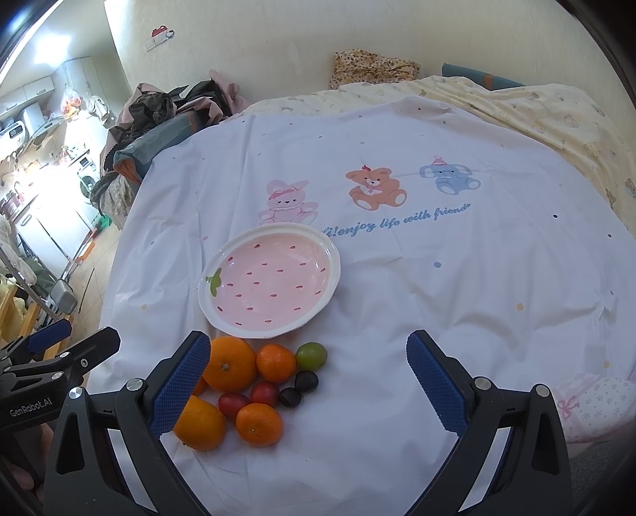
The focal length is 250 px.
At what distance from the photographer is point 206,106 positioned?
2.613 ft

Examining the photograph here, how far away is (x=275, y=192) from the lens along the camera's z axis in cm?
48.1

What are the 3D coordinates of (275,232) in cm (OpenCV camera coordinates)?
(-5.2, -5.1, 38.6)

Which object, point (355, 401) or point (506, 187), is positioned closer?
point (355, 401)

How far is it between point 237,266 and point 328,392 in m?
0.233

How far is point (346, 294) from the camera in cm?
29.8

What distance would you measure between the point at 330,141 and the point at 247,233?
37.3 cm

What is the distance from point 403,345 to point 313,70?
5.481 ft

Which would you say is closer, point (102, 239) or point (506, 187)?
point (506, 187)

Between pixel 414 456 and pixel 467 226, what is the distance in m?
0.320

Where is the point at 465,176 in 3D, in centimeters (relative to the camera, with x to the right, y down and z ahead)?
(31.7, -17.6, 39.8)

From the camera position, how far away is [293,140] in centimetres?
62.9

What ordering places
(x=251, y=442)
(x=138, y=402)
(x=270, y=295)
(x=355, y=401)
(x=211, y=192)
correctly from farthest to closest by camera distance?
1. (x=211, y=192)
2. (x=270, y=295)
3. (x=355, y=401)
4. (x=251, y=442)
5. (x=138, y=402)

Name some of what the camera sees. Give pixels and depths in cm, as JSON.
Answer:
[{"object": "white cartoon-print sheet", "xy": [457, 286], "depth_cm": 26.3}, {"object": "pink plate", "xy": [270, 278], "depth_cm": 34.9}, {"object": "empty strawberry-pattern plate", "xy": [334, 254], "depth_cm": 32.4}]

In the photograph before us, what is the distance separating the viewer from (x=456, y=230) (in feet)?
1.049

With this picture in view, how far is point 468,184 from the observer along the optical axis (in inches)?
14.96

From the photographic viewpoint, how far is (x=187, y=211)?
1.571 feet

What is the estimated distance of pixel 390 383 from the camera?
210mm
